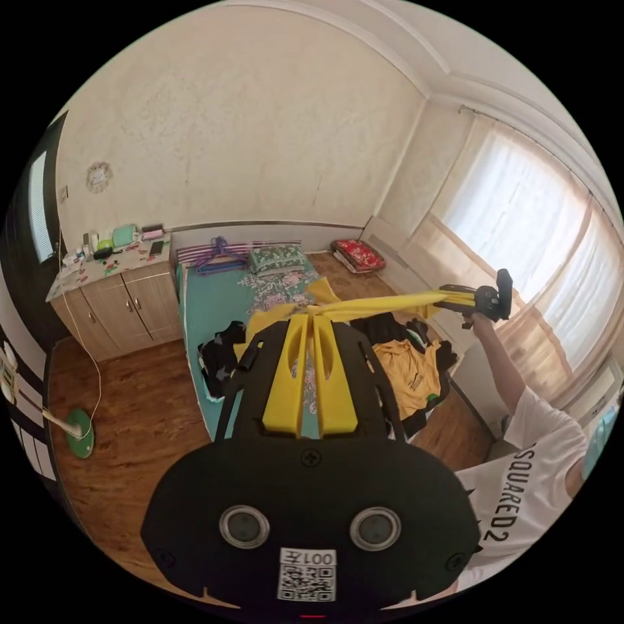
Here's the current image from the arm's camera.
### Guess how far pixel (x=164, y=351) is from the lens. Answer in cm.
146.9 centimeters

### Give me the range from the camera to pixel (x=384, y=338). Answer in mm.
1399 millimeters

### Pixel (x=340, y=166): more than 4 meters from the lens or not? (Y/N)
N

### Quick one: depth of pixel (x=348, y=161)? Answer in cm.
150.4 centimeters

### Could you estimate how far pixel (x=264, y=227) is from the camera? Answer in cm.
171.7 centimeters

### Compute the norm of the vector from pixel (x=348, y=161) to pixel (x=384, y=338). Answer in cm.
183.9 centimeters

